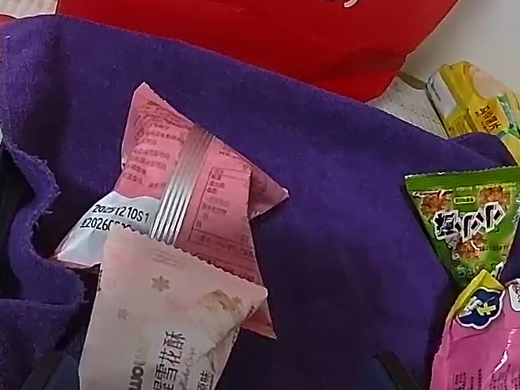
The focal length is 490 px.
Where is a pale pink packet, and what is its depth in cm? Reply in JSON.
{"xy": [170, 313], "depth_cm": 14.1}
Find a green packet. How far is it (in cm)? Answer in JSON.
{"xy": [468, 213], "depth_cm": 25.2}
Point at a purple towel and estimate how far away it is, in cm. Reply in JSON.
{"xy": [354, 277], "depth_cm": 23.4}
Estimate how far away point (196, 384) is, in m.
0.133
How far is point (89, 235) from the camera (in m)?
0.154
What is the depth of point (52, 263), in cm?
14.2
